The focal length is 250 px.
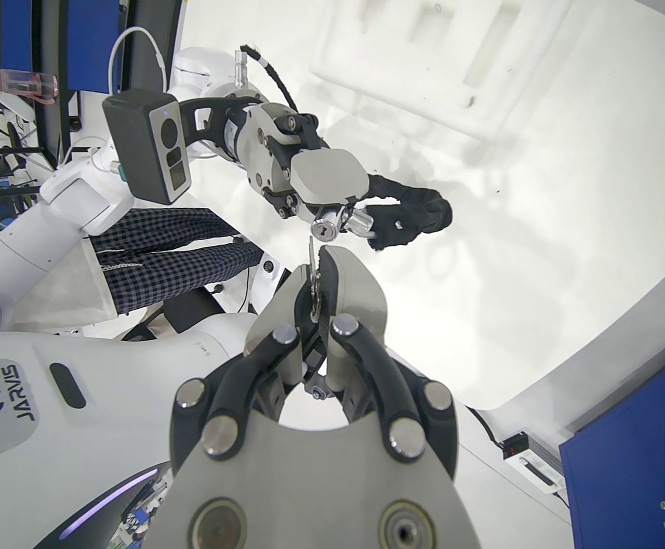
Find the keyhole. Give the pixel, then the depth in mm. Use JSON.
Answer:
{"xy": [324, 229], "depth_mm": 166}

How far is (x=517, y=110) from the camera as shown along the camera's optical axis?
1.020ft

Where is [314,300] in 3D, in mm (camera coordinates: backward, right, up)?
(-117, -6, -17)

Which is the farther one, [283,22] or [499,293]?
[283,22]

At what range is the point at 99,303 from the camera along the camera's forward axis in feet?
2.275

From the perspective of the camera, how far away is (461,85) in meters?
0.309

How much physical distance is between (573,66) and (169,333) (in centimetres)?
172.3

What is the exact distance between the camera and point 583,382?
88.9 centimetres

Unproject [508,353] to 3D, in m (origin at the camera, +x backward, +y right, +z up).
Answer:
(-0.399, 0.303, -0.151)

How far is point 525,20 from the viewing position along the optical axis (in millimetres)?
254

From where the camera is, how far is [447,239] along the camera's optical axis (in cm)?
40.2

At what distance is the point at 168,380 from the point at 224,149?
1.140ft

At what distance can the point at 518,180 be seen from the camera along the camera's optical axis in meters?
0.332

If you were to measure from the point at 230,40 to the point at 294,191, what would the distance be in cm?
52.2

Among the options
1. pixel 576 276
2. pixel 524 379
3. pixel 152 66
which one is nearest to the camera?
pixel 576 276

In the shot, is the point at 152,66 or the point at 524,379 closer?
the point at 524,379

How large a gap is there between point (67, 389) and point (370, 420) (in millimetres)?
366

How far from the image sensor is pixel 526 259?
0.352 meters
